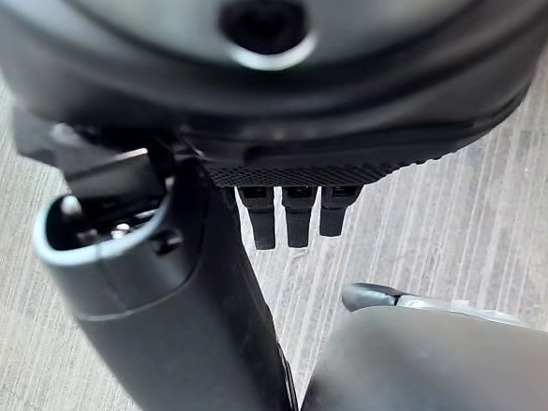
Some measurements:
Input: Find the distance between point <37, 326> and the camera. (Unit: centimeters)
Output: 70.1 cm.
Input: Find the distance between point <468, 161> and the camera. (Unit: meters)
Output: 0.560 m.
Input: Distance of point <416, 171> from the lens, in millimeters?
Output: 587 mm.
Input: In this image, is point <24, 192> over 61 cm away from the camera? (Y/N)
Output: Y.
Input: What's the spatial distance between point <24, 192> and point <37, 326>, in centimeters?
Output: 36.2 cm.
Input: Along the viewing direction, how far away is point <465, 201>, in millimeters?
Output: 550 mm.
